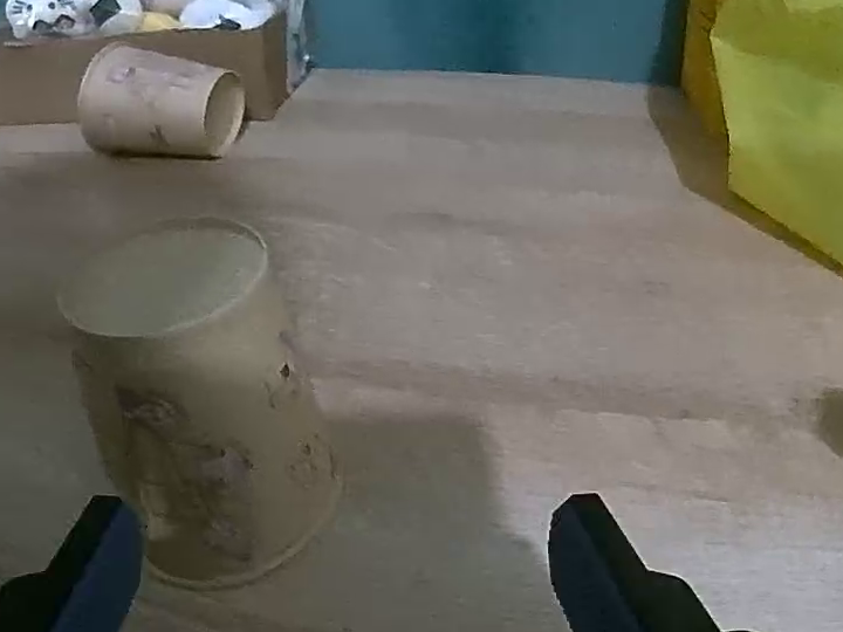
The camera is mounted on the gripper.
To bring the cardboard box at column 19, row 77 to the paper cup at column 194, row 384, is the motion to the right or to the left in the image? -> Right
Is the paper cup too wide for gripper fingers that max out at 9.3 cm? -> Nope
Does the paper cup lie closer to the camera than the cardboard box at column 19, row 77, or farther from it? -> Closer
